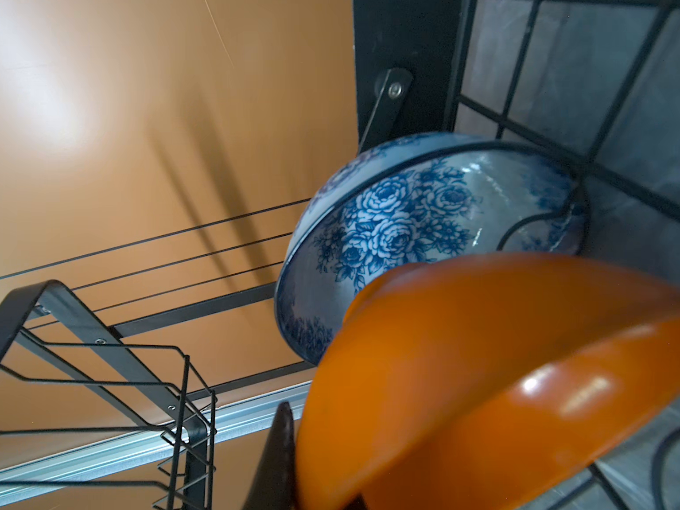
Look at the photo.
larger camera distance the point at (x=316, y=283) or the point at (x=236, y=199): point at (x=236, y=199)
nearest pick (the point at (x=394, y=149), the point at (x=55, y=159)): point at (x=394, y=149)
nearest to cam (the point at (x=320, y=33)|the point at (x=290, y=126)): point at (x=320, y=33)
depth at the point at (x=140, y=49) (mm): 173
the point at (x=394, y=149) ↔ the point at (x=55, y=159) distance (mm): 252
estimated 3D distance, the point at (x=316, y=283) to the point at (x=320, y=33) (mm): 165
